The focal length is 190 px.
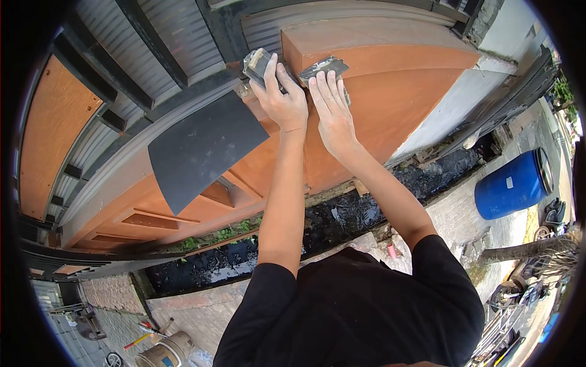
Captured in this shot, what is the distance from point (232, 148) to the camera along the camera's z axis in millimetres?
364

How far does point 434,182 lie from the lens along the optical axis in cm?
177.8

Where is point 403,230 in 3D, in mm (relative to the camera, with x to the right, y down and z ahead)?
(221, 99, 352)

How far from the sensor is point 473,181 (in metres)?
1.363

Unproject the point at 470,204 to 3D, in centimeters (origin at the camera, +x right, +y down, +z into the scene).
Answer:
(170.2, 20.2, 129.8)

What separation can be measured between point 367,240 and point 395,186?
1.191 metres

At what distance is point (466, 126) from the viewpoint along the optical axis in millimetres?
1245

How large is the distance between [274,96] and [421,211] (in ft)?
1.197

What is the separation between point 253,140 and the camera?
367mm

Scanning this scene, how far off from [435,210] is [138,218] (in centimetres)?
212.2

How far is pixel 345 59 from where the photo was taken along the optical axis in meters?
0.277

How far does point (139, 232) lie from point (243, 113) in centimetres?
100.1

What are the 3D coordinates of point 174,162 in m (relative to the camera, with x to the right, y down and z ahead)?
(-0.290, -0.049, 0.359)

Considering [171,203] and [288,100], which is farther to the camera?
[171,203]

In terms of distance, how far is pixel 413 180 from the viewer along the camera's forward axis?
1794 millimetres

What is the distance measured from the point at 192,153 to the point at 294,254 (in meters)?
0.300

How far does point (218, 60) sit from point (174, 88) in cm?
10.5

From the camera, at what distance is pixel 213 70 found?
28.8 cm

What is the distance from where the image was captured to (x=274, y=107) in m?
0.303
